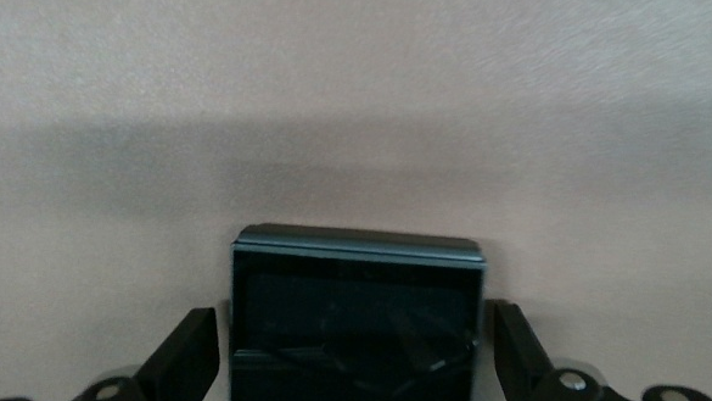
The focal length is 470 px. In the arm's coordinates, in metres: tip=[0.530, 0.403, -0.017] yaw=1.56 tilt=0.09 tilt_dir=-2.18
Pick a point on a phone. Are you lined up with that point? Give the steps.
Phone: at (356, 330)
Where the gripper would land: (356, 315)
Error right in the image ≈ 0.004 m
Error up in the image ≈ 0.009 m, after correcting for the viewing angle (in raw pixels, the point is below the landing spot)
Image right, in the arm's axes = (cos(yaw), sin(yaw)) = (cos(1.56), sin(1.56)) = (0.011, 1.000)
Image up, in the arm's axes = (-sin(yaw), cos(yaw)) = (-1.000, 0.011)
Move = error right × image right + error up × image up = 0.004 × (0.011, 1.000) + 0.009 × (-1.000, 0.011) = (-0.009, 0.004) m
Target = tip + move = (0.530, 0.403) + (-0.009, 0.004) = (0.521, 0.407) m
Distance to move = √((-0.009)² + 0.004²) = 0.010 m
Lined up (within 0.02 m)? 0.010 < 0.02, so yes
